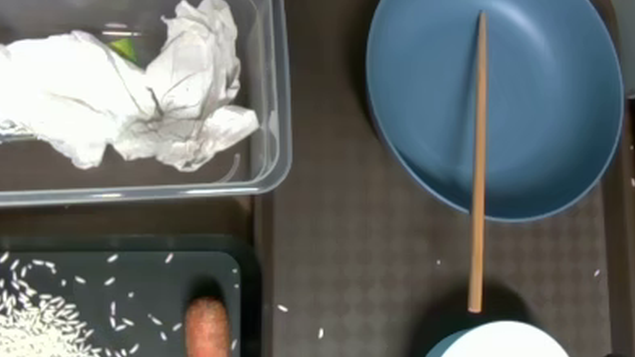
Farther one, pixel (405, 30) or pixel (13, 338)? Reply in plain English.

Pixel (405, 30) is the more distant one.

When you look at this picture and think about how far things are from the camera, which would you say is nearer, pixel (182, 325) or pixel (530, 13)? Reply in plain English.

Pixel (182, 325).

How far into the scene is pixel (442, 2), counting from the camera? In centimetres, please. Reply in plain English.

The camera is 41.0 cm from pixel (442, 2).

depth from camera for pixel (400, 60)
In centimetres, please. Reply in plain English.

Pixel (400, 60) sits about 40.2 cm away.

